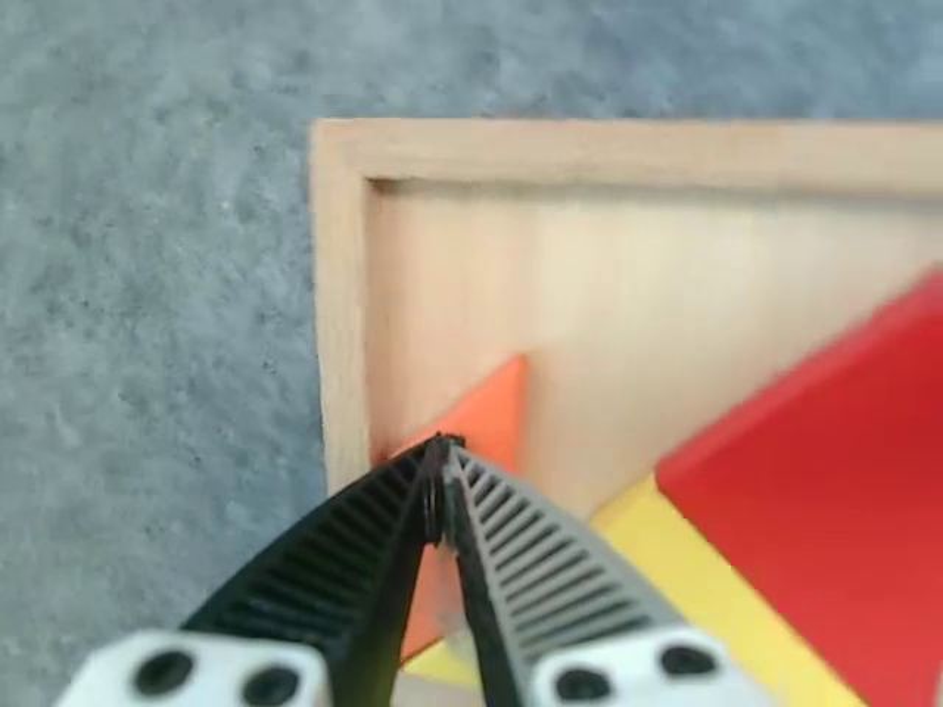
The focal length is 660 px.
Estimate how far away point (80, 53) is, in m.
0.13
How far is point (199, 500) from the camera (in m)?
0.15
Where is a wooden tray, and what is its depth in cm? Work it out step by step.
Location: (663, 264)
Edge pixels: (317, 315), (854, 319)
Size in pixels = sqrt((854 - 317)^2 + (319 - 315)^2) = 537 px
Physical size ≈ 9.3 cm
Depth = focal length * physical size / size in pixels = 660 * 9.3 / 537 = 11.4 cm
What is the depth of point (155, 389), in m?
0.15
